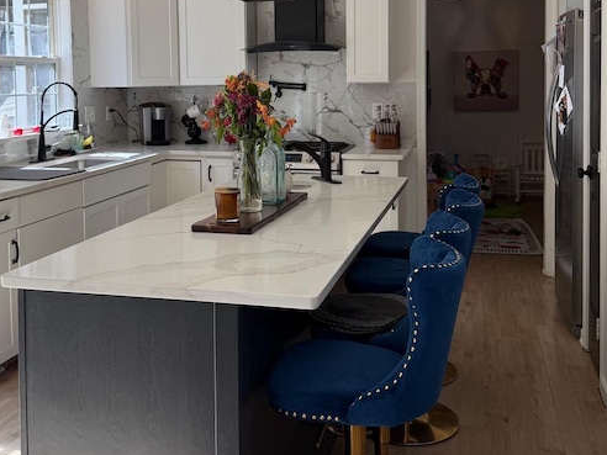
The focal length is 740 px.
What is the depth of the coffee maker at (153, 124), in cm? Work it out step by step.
Endpoints: (155, 103), (155, 145)
Physical span ~ 33.7 cm
Apparent span = 145 - 103 = 42 px
Distance from the camera = focal length * physical span / apparent span = 740 * 33.7 / 42 = 593.8 cm
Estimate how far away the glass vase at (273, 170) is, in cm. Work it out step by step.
Endpoints: (270, 144), (273, 205)
Physical span ~ 24.6 cm
Apparent span = sqrt((273 - 270)**2 + (205 - 144)**2) = 61 px
Distance from the camera = focal length * physical span / apparent span = 740 * 24.6 / 61 = 298.4 cm
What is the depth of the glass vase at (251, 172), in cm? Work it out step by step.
Endpoints: (246, 140), (251, 212)
Physical span ~ 26.8 cm
Apparent span = sqrt((251 - 246)**2 + (212 - 140)**2) = 72 px
Distance from the camera = focal length * physical span / apparent span = 740 * 26.8 / 72 = 275.4 cm
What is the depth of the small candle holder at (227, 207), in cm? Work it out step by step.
Endpoints: (227, 186), (227, 222)
Physical span ~ 12.6 cm
Apparent span = 222 - 186 = 36 px
Distance from the camera = focal length * physical span / apparent span = 740 * 12.6 / 36 = 259.0 cm
